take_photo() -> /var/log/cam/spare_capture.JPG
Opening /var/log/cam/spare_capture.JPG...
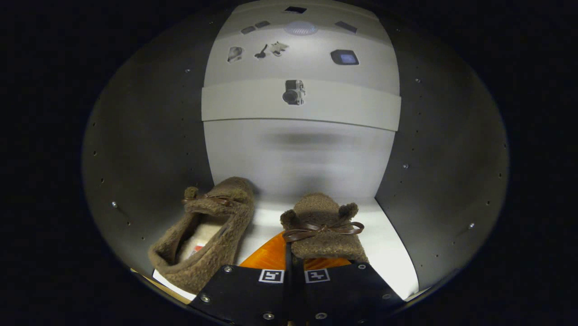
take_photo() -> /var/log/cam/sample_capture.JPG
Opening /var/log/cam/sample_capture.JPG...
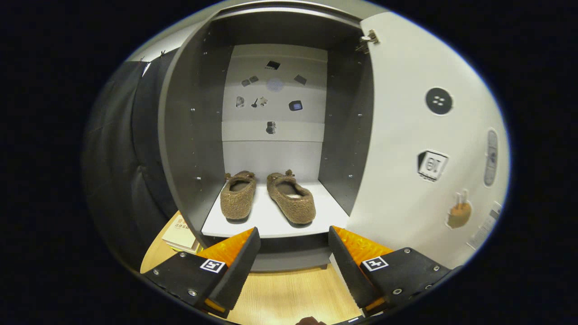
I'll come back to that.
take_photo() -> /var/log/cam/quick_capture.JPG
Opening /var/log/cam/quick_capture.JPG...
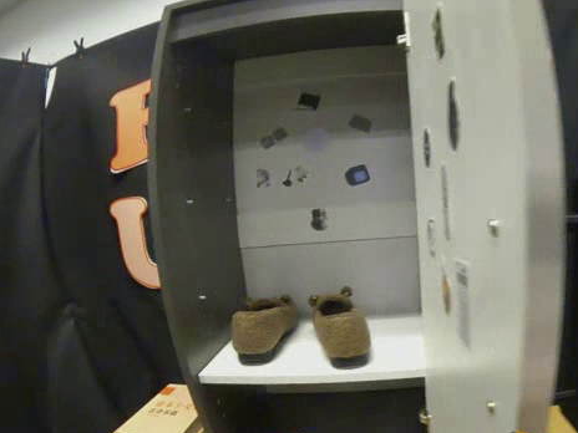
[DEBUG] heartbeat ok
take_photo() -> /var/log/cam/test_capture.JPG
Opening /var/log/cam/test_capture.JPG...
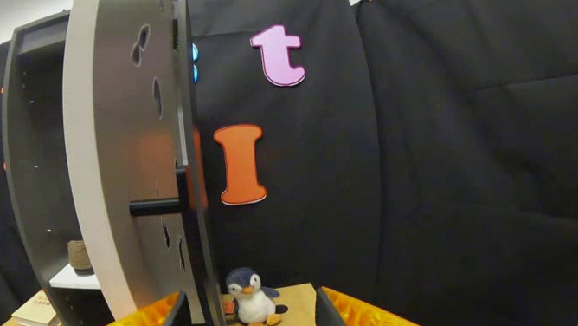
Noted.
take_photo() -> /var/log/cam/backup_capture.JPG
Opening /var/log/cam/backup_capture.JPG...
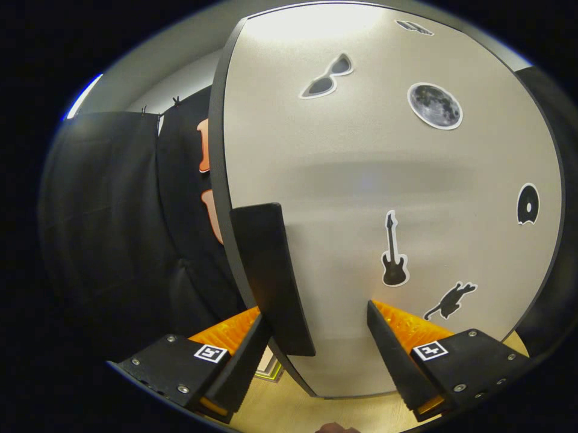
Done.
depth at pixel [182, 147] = 773 millimeters.
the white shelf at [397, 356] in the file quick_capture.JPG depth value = 518 millimeters.
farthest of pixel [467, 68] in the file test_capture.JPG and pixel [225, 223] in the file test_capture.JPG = Pixel [225, 223] in the file test_capture.JPG.
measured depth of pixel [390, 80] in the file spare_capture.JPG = 161 millimeters.
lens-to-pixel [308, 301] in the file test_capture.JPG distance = 789 millimeters.
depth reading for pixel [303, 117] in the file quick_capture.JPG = 777 millimeters.
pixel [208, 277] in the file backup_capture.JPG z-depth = 807 millimeters.
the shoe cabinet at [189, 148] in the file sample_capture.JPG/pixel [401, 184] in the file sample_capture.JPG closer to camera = Pixel [401, 184] in the file sample_capture.JPG.
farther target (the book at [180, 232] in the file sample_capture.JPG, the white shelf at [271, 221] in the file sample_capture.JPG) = The book.
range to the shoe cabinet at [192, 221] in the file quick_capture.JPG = 610 millimeters.
